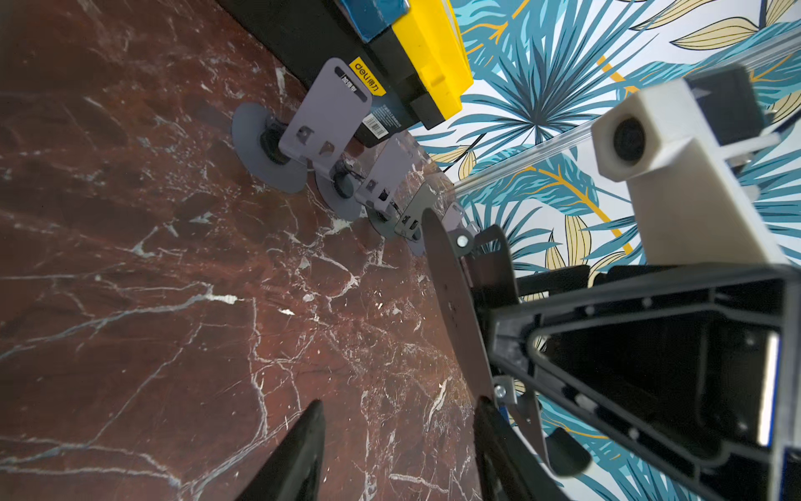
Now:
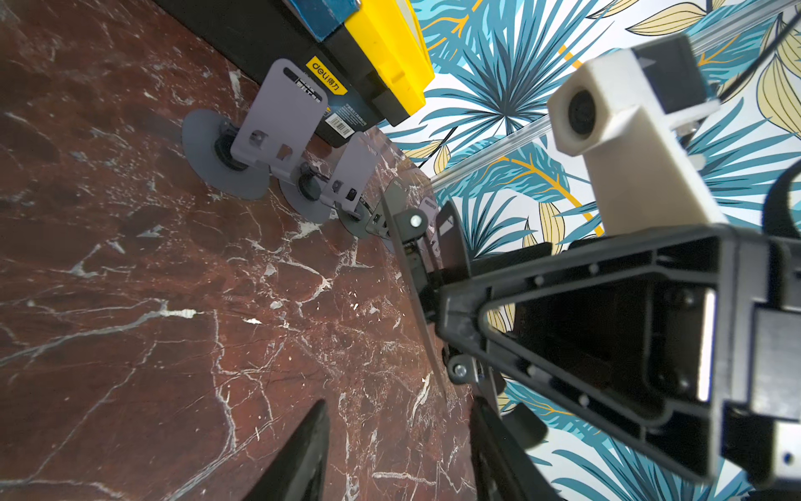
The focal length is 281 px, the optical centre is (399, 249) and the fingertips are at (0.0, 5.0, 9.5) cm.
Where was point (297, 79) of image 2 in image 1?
[347, 79]
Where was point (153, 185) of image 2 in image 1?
[205, 173]
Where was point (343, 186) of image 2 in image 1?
[377, 186]
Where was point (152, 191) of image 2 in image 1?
[203, 179]
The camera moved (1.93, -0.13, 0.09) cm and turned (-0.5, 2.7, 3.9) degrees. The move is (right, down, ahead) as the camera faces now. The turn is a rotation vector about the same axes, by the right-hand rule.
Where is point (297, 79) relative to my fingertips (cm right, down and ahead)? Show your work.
Match in image 1: (347, 79)
Lens distortion: small
Without the rotation = (347, 79) rotated by (0.5, -2.7, -3.9) degrees = (321, 78)
Disparity in x = 321 - 297 = 24 px
Pixels from centre = 321 - 399 = -78 px
Depth = (focal length * move right - pixels from centre * move ahead) / disparity = (281 * 1.93 - (-78) * 0.09) / 24 = (542.33 - (-7.02)) / 24 = 549.35 / 24 = 22.9 cm
Right of the camera ≈ -8.3 cm
Down from the camera ≈ -13.0 cm
Offset = (right, down, depth) - fingertips = (-8.3, -13.0, 22.9) - (0.0, 5.0, 9.5) = (-8.3, -18.0, 13.4) cm
Between the fingers? no
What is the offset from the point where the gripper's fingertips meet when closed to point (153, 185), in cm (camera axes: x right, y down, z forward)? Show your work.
Match in image 1: (205, 173)
Lens distortion: small
Without the rotation = (205, 173) rotated by (0.5, -2.7, -3.9) degrees = (179, 182)
Disparity in x = 179 - 153 = 26 px
Pixels from centre = 179 - 399 = -220 px
Depth = (focal length * move right - pixels from centre * move ahead) / disparity = (281 * 1.93 - (-220) * 0.09) / 26 = (542.33 - (-19.8)) / 26 = 562.13 / 26 = 21.6 cm
Right of the camera ≈ -18.9 cm
Down from the camera ≈ -4.6 cm
Offset = (right, down, depth) - fingertips = (-18.9, -4.6, 21.6) - (0.0, 5.0, 9.5) = (-18.9, -9.6, 12.1) cm
Between the fingers? no
